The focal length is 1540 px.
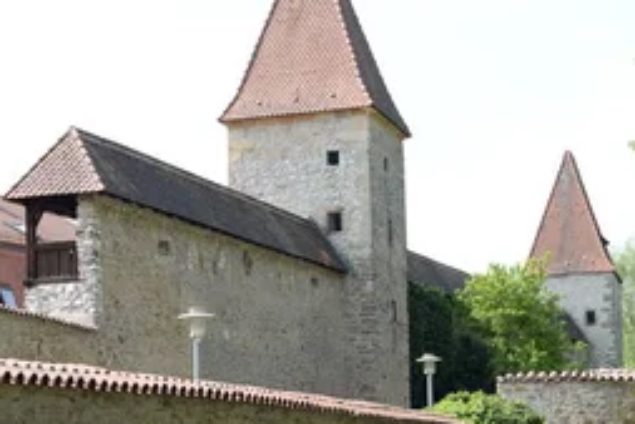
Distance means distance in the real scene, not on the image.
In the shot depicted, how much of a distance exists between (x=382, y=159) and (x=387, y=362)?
23.5ft

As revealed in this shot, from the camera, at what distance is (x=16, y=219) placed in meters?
58.7

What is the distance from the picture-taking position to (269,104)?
51.2 m

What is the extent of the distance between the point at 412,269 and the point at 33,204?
35088mm

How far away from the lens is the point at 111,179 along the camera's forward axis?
109 ft

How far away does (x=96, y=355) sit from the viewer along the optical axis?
3039cm

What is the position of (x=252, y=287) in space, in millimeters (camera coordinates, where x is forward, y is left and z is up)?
(40769, 1725, -1989)

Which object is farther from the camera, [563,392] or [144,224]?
[144,224]

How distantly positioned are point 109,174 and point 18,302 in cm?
1907

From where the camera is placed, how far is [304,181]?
50.4 meters

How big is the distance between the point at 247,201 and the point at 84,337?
14.5m

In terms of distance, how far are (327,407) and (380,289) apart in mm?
33486

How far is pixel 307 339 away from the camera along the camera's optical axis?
1756 inches

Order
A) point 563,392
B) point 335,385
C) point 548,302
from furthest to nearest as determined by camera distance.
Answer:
point 548,302
point 335,385
point 563,392

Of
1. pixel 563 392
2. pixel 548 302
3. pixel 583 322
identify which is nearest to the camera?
pixel 563 392

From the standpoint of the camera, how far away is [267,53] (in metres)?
52.7

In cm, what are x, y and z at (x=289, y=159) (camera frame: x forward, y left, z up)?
(5070, 91, 171)

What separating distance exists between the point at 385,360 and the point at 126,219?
16811 mm

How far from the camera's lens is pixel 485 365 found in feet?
189

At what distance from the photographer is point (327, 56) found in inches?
2037

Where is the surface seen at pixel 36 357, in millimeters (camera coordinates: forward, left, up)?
(26612, 4895, -2527)

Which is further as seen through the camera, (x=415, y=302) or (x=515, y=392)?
(x=415, y=302)

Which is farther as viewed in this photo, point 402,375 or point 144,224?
point 402,375
